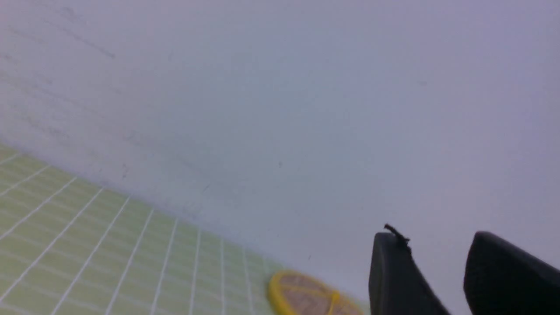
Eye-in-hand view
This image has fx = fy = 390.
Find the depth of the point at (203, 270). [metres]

0.626 m

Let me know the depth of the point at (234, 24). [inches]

25.9 in

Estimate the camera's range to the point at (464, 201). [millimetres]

847 mm

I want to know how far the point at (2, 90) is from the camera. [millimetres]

641 mm

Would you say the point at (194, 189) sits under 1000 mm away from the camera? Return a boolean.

true

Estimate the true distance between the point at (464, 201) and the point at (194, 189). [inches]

22.2 in

